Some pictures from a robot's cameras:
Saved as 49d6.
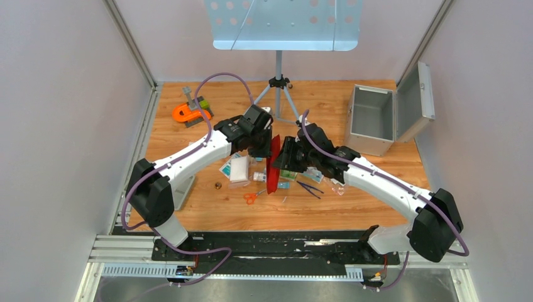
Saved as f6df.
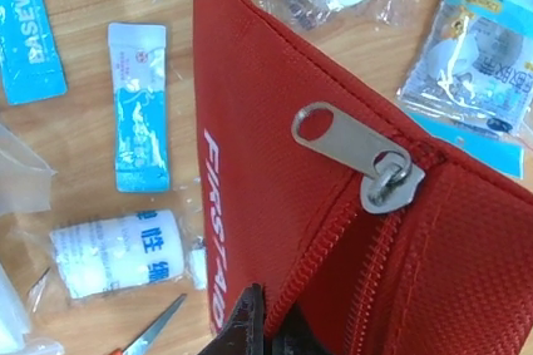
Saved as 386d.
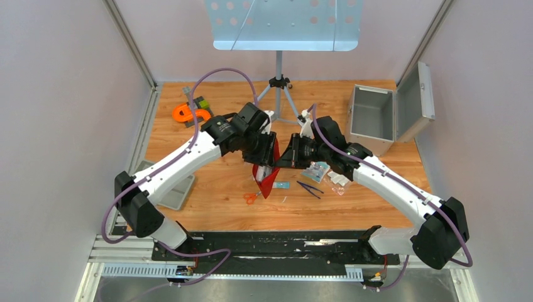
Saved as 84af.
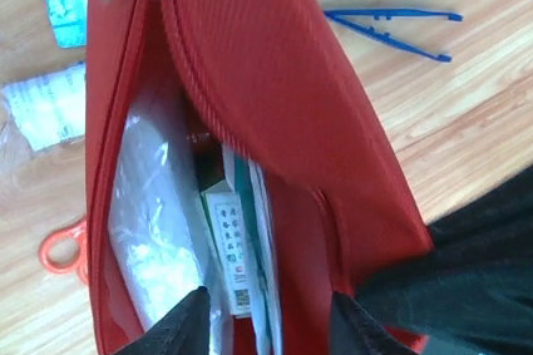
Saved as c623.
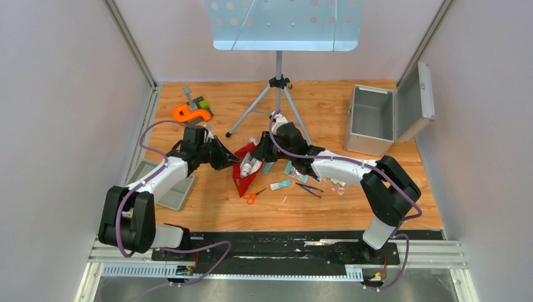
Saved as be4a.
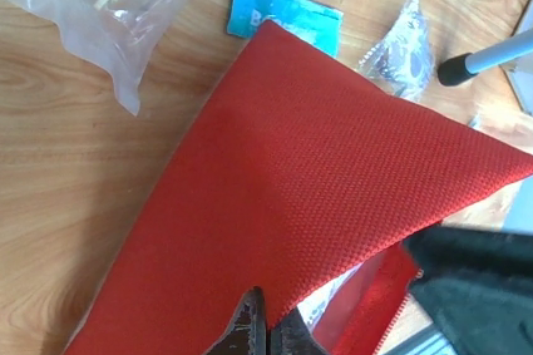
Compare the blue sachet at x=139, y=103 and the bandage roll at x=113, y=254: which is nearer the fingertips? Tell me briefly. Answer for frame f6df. Nearer: the bandage roll
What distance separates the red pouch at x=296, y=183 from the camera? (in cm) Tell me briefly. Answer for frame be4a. Somewhere near 15 cm.
